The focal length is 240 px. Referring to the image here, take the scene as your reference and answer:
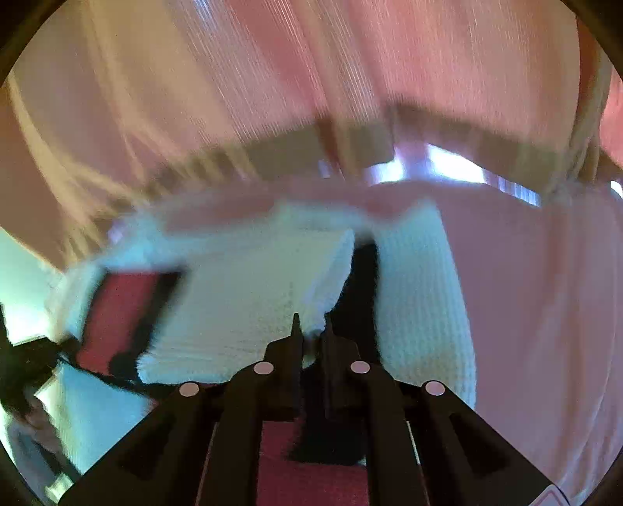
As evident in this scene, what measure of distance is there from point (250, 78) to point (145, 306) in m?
0.255

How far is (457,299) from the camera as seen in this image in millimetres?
135

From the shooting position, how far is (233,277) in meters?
0.190

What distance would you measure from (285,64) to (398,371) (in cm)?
28.5

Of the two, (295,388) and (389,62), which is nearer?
(295,388)

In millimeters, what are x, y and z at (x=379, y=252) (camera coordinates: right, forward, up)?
(49, 173, 7)

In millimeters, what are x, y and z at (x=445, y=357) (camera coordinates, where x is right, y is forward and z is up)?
(75, 113, -54)

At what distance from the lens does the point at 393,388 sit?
0.067 m

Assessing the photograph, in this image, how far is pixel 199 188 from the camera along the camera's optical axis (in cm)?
31.9

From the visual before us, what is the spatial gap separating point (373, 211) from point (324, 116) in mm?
117

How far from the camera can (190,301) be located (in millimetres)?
183

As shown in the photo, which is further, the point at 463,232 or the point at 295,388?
the point at 463,232

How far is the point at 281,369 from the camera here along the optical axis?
0.268 ft

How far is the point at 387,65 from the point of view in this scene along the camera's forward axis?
0.166 m

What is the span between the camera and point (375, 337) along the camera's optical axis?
5.32 inches

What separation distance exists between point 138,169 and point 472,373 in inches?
16.96

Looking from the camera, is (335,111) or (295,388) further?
(335,111)
